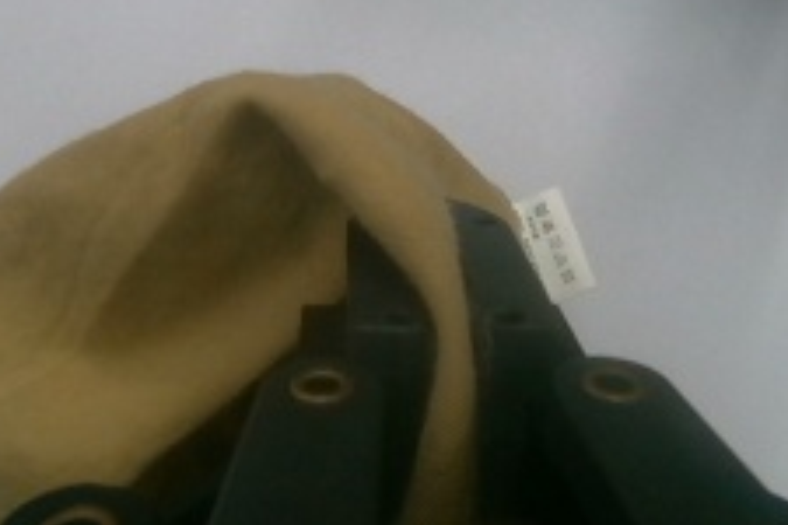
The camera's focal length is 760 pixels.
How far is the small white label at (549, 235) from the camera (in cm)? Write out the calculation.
Actual span ≈ 3.5 cm
Opposite edges: (534, 197), (573, 291)
Span in the image = √((573 − 534)² + (291 − 197)²) = 102 px
Depth = focal length × actual span ÷ span in the image = 760 × 3.5 ÷ 102 = 26.1 cm
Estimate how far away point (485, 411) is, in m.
0.079
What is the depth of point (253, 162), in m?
0.100
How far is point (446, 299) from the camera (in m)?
0.086
